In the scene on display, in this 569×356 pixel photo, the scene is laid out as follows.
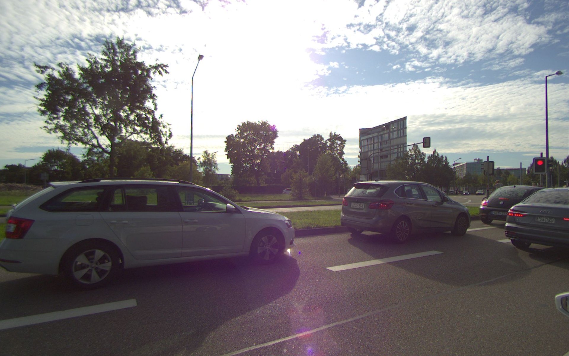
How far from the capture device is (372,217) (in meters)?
7.24

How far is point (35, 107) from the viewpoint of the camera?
59.4 feet

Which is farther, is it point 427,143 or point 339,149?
point 339,149

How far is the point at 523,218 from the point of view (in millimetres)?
6381

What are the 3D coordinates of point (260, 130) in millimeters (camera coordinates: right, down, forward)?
(-6988, -12643, 77884)

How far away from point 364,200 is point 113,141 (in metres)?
18.1

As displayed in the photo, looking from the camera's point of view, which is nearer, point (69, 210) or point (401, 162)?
point (69, 210)

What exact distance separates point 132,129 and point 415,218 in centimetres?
1916

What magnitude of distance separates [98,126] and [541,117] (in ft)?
105

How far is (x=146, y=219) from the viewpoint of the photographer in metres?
4.29

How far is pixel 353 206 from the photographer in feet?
25.7

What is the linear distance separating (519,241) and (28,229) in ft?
29.1

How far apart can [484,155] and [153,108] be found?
2316cm

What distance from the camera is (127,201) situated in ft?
15.4

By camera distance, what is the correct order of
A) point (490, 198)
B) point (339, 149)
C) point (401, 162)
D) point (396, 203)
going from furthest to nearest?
1. point (401, 162)
2. point (339, 149)
3. point (490, 198)
4. point (396, 203)

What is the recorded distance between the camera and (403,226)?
24.5 feet

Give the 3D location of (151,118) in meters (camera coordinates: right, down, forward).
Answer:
(-8.83, -3.84, 19.02)

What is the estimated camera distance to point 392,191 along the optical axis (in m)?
8.88

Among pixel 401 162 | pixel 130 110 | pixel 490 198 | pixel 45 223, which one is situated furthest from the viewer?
pixel 401 162

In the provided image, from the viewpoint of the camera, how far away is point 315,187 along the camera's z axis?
137 feet

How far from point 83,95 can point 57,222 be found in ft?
58.7

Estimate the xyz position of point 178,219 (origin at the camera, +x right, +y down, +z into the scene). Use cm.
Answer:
(-167, 59, 452)

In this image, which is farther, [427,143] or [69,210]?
[427,143]
